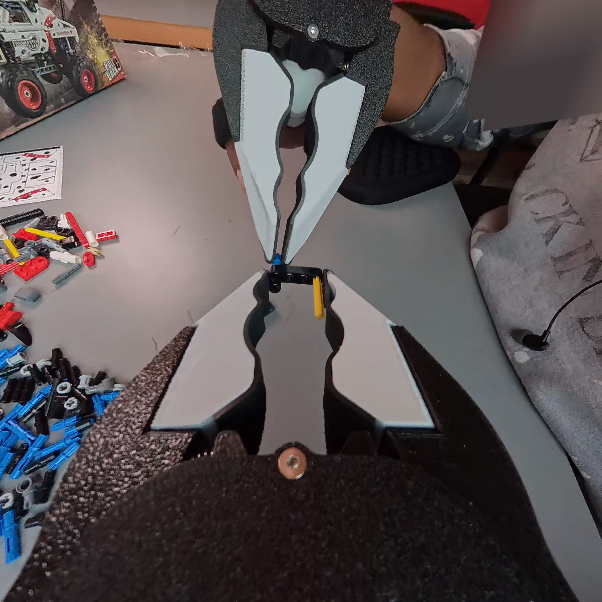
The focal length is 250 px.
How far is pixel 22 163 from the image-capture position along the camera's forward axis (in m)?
0.296

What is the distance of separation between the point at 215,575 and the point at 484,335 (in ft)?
0.821

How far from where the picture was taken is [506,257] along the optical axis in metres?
0.224

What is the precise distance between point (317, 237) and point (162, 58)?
0.513 meters

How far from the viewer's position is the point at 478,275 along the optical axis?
0.244 metres

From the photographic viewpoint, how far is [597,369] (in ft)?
0.513

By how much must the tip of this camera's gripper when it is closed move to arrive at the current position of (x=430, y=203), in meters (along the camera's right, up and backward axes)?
(0.158, 0.105, -0.155)

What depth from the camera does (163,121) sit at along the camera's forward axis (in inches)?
14.24

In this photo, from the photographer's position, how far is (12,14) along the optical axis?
0.283 m

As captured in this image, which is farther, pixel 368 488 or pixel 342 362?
pixel 342 362

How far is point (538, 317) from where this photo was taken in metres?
0.193

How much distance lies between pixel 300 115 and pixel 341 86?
1.45 inches

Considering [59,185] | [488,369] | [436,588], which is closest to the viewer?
[436,588]

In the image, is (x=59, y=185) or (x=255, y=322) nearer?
(x=255, y=322)

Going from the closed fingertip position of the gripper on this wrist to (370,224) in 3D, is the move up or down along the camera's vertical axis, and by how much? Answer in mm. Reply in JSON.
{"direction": "up", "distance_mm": 71}

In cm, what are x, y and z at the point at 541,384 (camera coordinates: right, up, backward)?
(17.1, -6.0, -17.9)

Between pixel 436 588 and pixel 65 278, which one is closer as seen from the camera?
pixel 436 588

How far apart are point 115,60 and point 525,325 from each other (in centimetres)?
64.0

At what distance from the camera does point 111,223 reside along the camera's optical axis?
25.9cm

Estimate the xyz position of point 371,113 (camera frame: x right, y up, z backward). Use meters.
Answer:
(0.038, 0.101, -0.137)

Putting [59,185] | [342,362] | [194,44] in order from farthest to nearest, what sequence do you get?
[194,44]
[59,185]
[342,362]

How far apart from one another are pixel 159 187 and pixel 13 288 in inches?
6.46

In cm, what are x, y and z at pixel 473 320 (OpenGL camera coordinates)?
(15.4, -1.8, -22.6)

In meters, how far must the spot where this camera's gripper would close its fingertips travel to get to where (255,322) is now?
0.060

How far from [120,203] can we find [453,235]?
36.7 centimetres

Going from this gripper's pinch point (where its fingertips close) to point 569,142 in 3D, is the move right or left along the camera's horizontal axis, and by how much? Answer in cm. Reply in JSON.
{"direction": "right", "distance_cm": 20.8}

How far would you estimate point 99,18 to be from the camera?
0.358m
